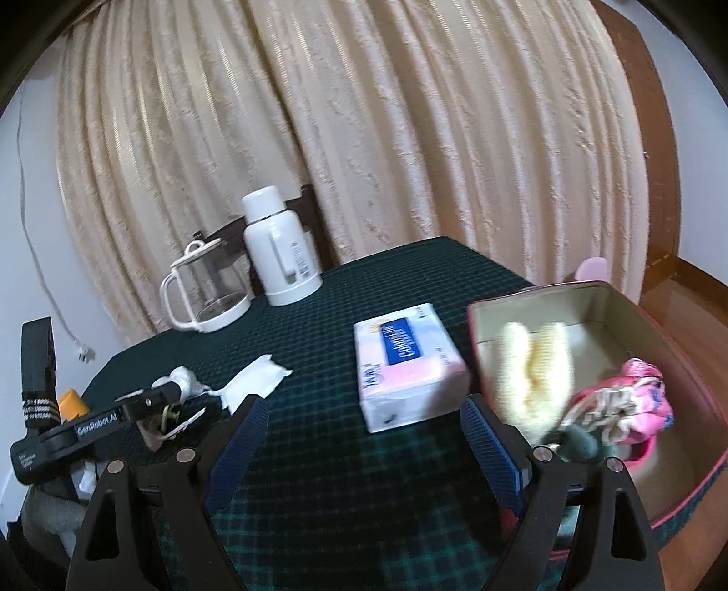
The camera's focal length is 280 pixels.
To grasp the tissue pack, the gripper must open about 90mm.
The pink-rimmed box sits 241mm from the camera.
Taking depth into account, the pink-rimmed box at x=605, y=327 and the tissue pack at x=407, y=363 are 247mm apart.
